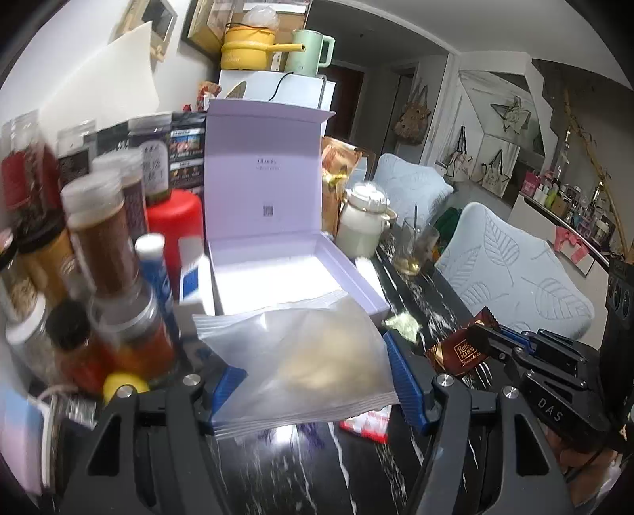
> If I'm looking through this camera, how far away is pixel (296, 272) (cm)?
Pixel (296, 272) sits about 44.9cm away.
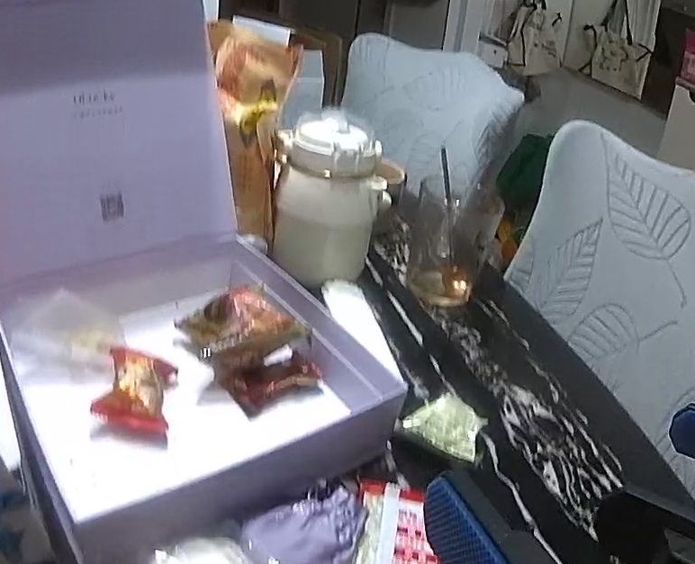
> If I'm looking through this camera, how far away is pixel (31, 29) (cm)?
Pixel (31, 29) sits about 34.1cm away.
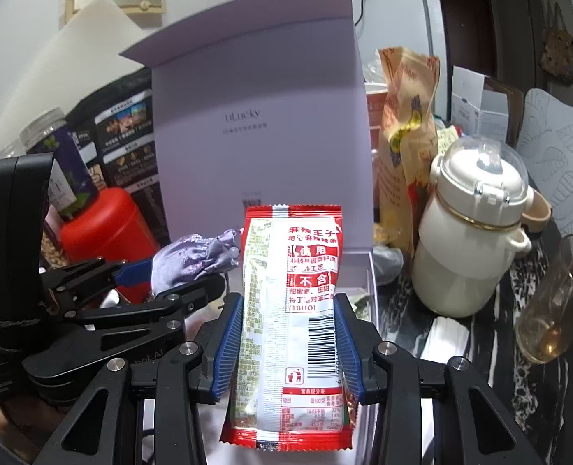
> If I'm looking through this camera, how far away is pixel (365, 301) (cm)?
Pixel (365, 301) sits about 23.8cm away.
